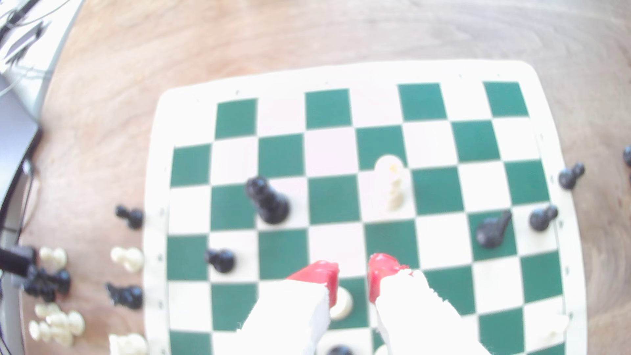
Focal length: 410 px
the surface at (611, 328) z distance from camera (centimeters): 23.1
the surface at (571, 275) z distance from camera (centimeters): 25.2
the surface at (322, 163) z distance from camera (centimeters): 29.8
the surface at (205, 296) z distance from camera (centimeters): 27.1
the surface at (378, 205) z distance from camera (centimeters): 28.4
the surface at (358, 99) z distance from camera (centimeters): 31.4
